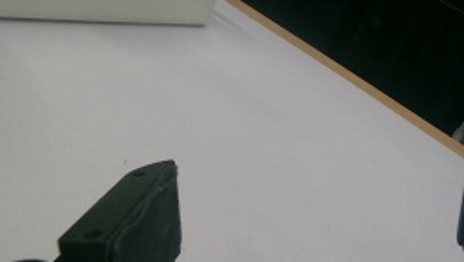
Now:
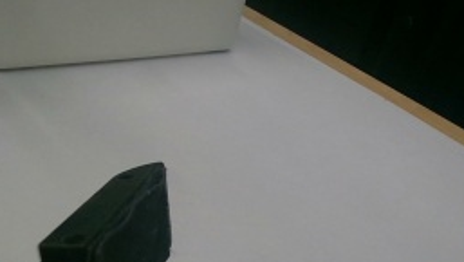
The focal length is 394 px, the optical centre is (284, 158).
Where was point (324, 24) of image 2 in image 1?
[293, 18]
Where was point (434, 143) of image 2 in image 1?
[401, 130]
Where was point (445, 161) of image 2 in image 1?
[411, 147]
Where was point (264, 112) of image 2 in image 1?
[240, 87]
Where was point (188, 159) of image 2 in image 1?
[163, 123]
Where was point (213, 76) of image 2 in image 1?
[189, 48]
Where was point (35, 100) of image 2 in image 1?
out of view
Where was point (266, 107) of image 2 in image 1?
[241, 82]
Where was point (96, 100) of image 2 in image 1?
[66, 57]
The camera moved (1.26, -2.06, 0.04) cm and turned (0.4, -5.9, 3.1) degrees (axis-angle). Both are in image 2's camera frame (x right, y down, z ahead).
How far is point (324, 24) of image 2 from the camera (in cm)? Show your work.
Match in image 1: (293, 18)
Lens distortion: small
Corrected for the turn = (293, 18) rotated by (-0.4, 5.9, -3.1) degrees = (326, 19)
Shift in y = 19 - 24 = -5 px, too small to triangulate
Estimated depth ≈ 160.3 cm
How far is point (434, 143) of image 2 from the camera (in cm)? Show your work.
Match in image 1: (401, 130)
Lens distortion: small
Corrected for the turn = (401, 130) rotated by (-0.4, 5.9, -3.1) degrees = (445, 124)
Shift in y = 124 - 143 = -19 px
Pixels from centre = 124 - 158 = -34 px
Depth = (focal length · move down - pixels from centre · move ahead) / shift = (394 · (-2.06) - (-34) · 0.04) / (-19) = (-811.64 - (-1.36)) / (-19) = -810.28 / (-19) = 42.6 cm
